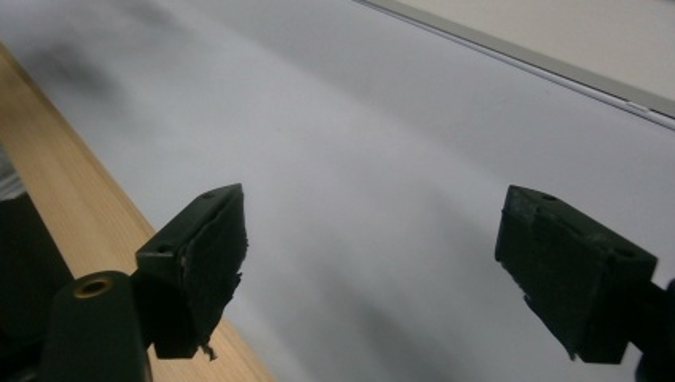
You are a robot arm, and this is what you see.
[request] 410 millimeters: is the spot at (554, 70) farther than that from the camera?
[reply] no
[request] From the spot at (39, 282), how far is the spot at (234, 156)? I need it in millimetres. A rough figure will do. Tell me briefly.
[reply] Approximately 132 millimeters.
[request] how about the spot at (303, 69), is it farther than 410 millimeters from the camera
[reply] no
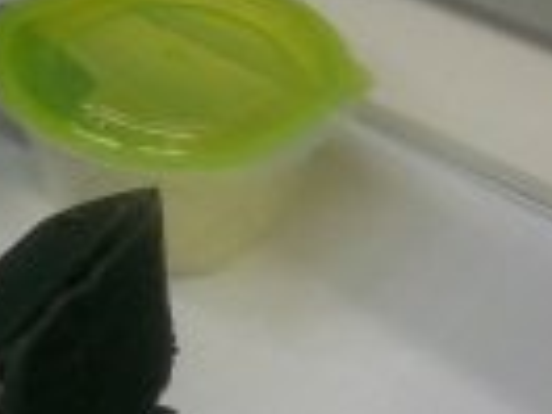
[request] 100 millimeters: is the spot at (190, 319) farther than that from the camera?
[reply] yes
[request] From the spot at (102, 14), how far is the spot at (236, 85)? I need it in millimetres. A rough figure will do. Tell me briefly.
[reply] Approximately 57 millimeters.
[request] how about the spot at (102, 14), is it farther than 590 millimeters from the camera
[reply] no
